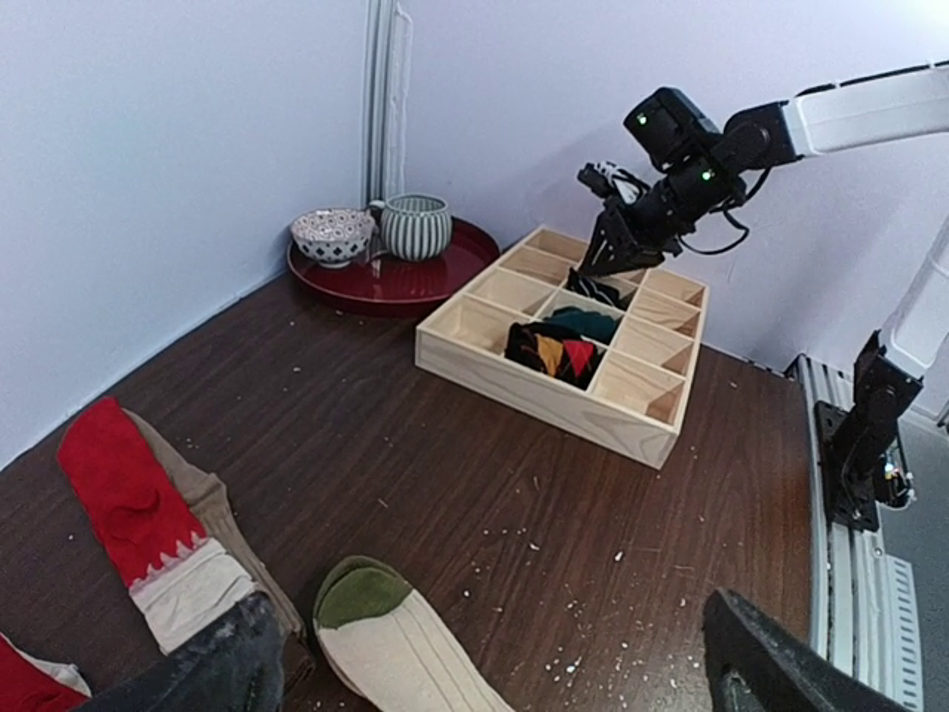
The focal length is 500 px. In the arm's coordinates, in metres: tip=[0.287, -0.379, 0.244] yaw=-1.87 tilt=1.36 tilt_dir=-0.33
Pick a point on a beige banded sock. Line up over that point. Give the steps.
Beige banded sock: at (202, 488)
Spot straight below the gripper: below the picture
Error right in the picture ≈ -0.204 m
Error up in the picture ≈ 0.167 m
Picture right, in the arm's axes = (cos(yaw), sin(yaw)) = (cos(-1.87), sin(-1.87)) = (-0.295, -0.956)
Picture up, in the arm's axes = (-sin(yaw), cos(yaw)) = (0.956, -0.295)
Move = error right × picture right + error up × picture up = -0.204 × (-0.295, -0.956) + 0.167 × (0.956, -0.295) = (0.220, 0.146) m
New position = tip + move = (0.287, -0.379) + (0.220, 0.146) = (0.507, -0.233) m
Distance to move = √(0.220² + 0.146²) = 0.264 m
Lined up to begin with (within 0.02 m)? 0.264 ≥ 0.02, so no
